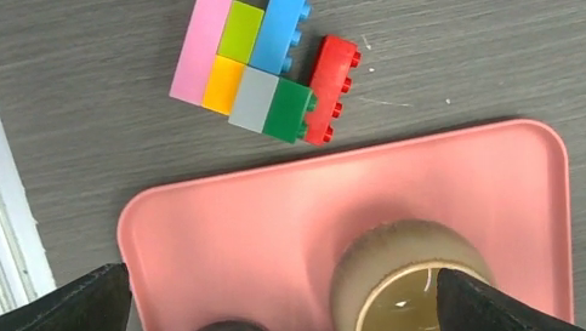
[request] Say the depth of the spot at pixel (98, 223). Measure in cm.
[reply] 35.9 cm.
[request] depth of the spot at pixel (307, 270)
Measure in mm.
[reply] 370 mm.
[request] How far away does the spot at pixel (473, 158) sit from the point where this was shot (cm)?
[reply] 36.0 cm.
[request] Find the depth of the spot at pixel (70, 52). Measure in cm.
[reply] 33.8 cm.
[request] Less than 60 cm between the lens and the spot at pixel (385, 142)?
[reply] Yes.
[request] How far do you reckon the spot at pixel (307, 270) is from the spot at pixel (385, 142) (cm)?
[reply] 10.5 cm.
